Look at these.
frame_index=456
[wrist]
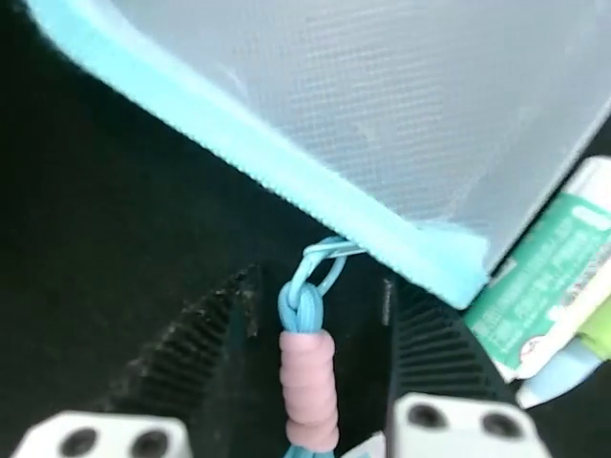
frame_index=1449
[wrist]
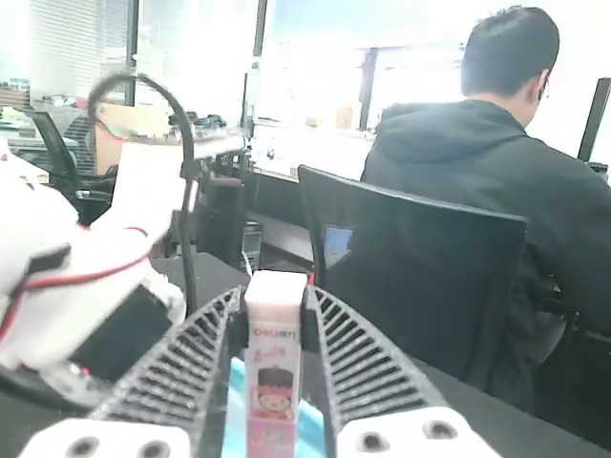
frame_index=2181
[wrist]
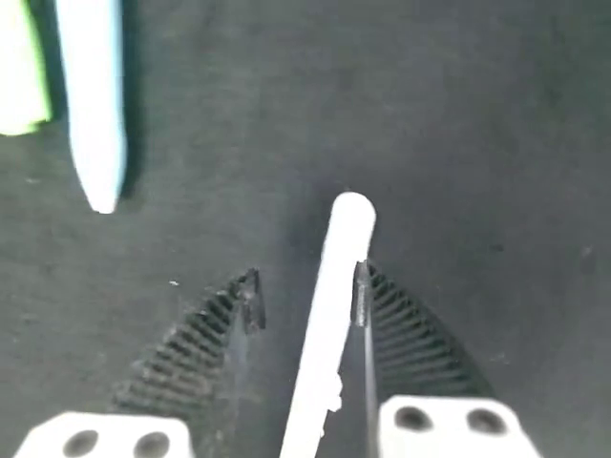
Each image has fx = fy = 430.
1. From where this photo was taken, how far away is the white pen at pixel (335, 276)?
141 millimeters.
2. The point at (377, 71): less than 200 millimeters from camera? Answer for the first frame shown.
Yes.
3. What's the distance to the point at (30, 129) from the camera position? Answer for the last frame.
119 millimeters.
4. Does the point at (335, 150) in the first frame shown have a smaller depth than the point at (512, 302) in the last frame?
Yes.
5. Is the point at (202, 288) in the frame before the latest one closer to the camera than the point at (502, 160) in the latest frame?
No.
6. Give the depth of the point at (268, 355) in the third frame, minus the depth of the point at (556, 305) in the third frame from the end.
39 millimeters.
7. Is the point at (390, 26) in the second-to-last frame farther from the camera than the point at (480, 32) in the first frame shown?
Yes.
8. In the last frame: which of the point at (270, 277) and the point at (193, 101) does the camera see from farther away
The point at (270, 277).
